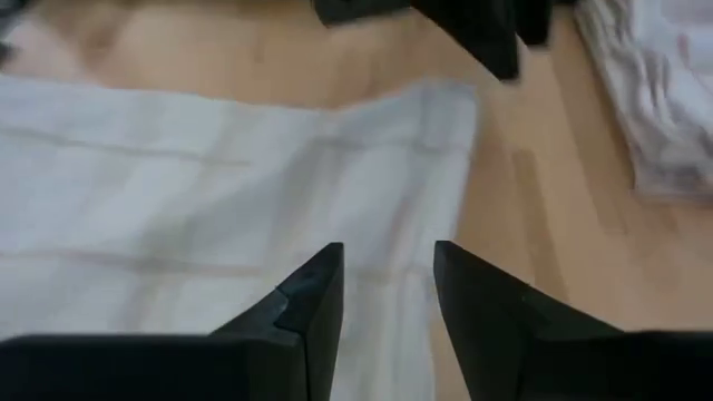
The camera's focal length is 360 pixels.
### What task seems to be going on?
folding cloths

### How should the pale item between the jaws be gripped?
pinch it by an edge or corner

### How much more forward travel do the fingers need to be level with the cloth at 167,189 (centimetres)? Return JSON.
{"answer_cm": 10.4}

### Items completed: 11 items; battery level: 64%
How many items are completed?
11 items

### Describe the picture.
A pale cloth with faint crossing lines lies on a light wooden surface beneath black gripper jaws, with another dark gripper above and a folded cloth at the upper right.

